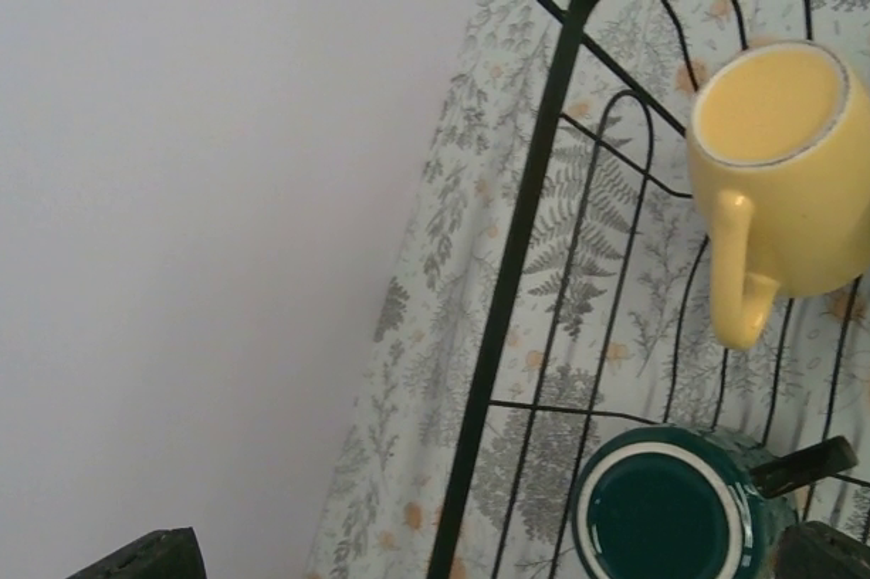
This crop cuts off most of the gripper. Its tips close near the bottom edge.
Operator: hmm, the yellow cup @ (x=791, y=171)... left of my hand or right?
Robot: right
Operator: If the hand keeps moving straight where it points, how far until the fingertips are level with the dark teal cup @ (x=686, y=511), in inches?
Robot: around 5.0 inches
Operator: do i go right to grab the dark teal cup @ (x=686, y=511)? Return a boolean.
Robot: true
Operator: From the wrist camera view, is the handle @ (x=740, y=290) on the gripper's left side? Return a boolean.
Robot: false
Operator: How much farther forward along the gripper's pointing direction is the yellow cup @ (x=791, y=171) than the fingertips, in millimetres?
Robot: around 155 millimetres
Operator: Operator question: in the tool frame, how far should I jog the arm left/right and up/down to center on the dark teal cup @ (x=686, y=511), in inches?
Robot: right 3.3 inches, then down 3.9 inches
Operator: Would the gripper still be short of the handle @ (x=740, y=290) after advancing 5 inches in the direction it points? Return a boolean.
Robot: true
